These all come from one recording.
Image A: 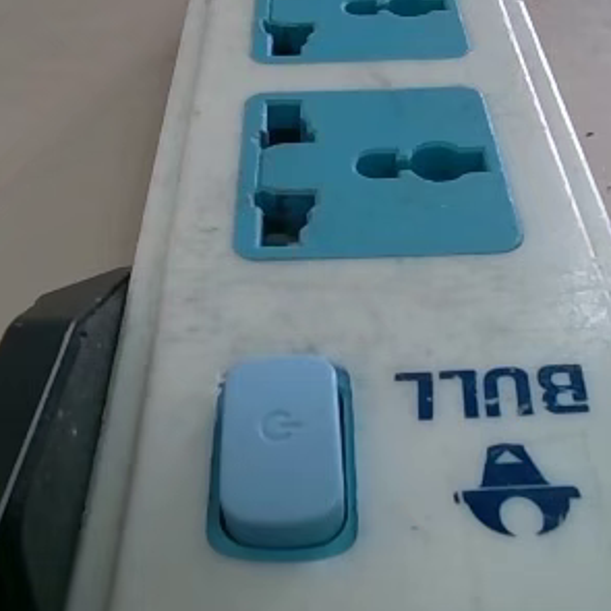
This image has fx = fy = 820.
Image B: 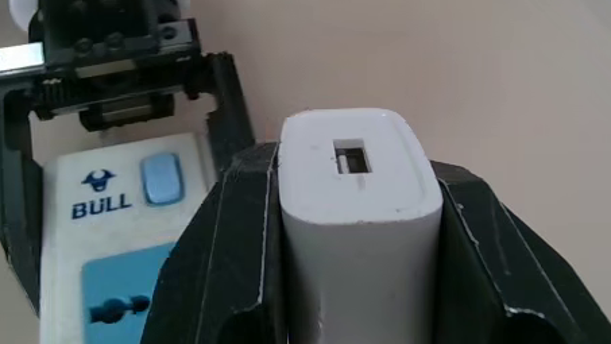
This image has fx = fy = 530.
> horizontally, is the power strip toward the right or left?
left
